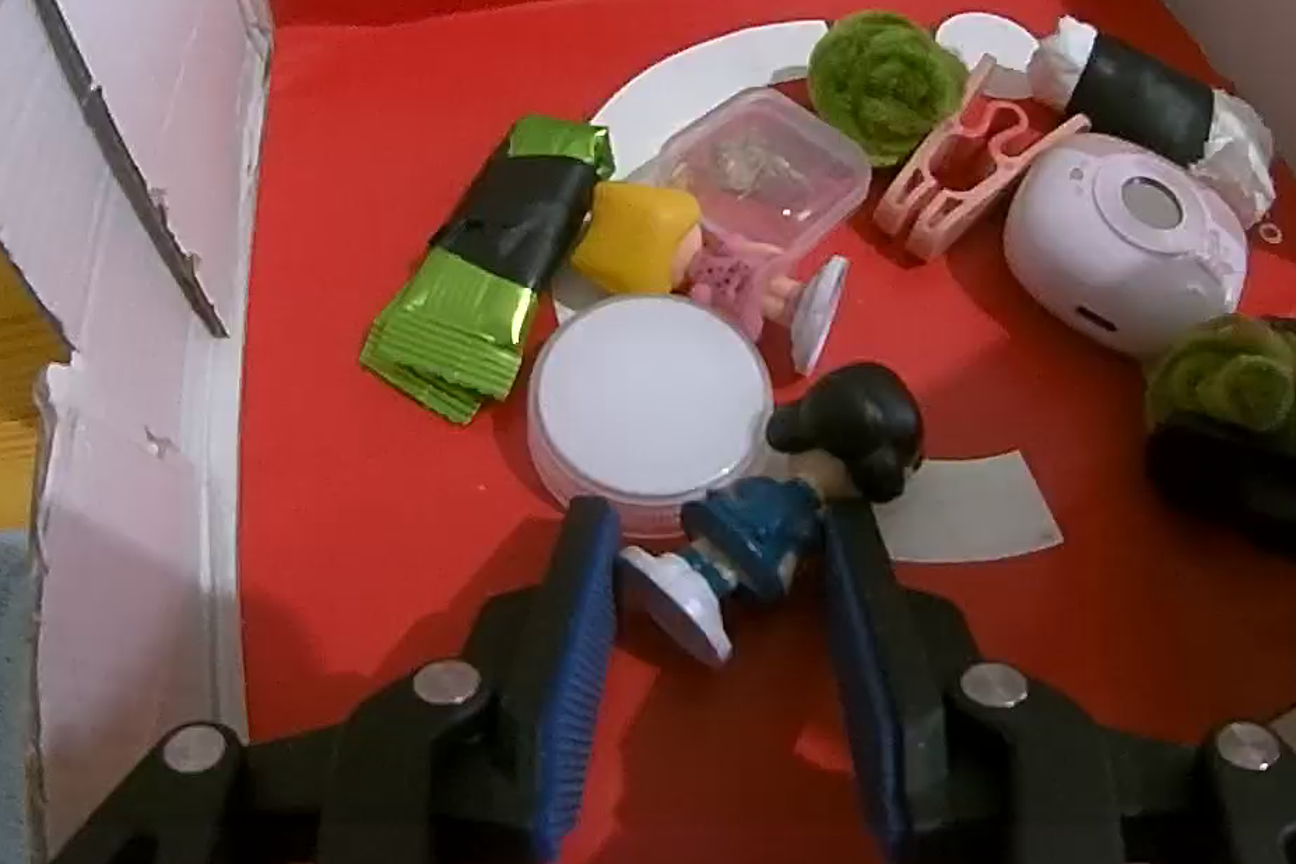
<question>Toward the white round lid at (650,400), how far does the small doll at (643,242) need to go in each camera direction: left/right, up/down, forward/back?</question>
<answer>2 millimetres right / 25 millimetres down / 15 millimetres back</answer>
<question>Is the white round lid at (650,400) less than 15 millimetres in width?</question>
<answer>no</answer>
